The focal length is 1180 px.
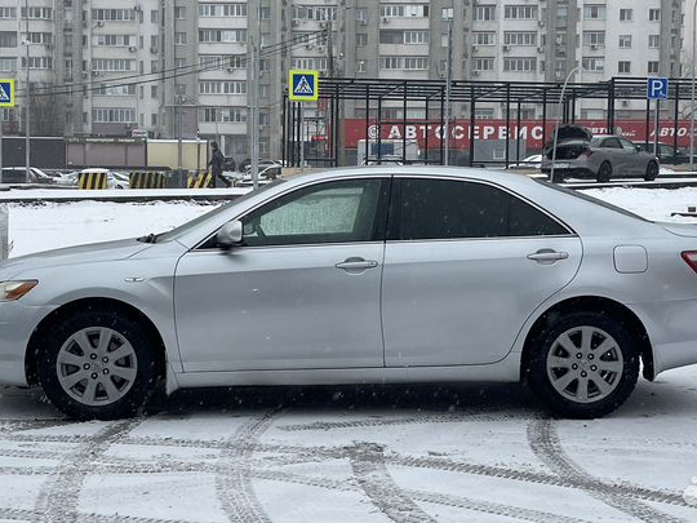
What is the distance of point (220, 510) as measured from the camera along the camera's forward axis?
505 cm

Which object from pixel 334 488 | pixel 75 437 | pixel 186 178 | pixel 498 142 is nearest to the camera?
pixel 334 488

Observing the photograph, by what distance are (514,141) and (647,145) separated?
38.9 feet

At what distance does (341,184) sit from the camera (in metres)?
7.13

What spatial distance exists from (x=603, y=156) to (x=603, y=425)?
26.9m

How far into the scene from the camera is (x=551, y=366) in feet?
22.6

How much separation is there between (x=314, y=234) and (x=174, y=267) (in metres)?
0.84

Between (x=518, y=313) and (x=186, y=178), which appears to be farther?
(x=186, y=178)

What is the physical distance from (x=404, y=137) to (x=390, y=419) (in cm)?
3397

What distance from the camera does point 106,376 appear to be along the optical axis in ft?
22.4

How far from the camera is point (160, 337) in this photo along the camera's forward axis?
684 cm

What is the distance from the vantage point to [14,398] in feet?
25.0

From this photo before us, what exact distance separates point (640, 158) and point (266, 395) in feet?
90.6

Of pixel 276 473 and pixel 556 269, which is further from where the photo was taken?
pixel 556 269

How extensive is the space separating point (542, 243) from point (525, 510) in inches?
89.0

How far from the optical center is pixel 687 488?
5.46m

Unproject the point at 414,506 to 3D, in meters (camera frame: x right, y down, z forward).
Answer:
(0.29, 1.06, 5.11)

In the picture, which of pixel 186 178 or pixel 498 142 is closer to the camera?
pixel 186 178

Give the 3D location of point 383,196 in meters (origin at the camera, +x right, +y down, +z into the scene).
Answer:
(0.21, -0.39, 7.08)

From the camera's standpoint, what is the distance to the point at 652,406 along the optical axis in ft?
24.4

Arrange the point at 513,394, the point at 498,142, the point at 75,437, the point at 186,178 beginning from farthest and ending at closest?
the point at 498,142, the point at 186,178, the point at 513,394, the point at 75,437

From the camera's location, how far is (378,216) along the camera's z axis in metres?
7.03

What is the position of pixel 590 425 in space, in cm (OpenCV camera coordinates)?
(140, 95, 682)
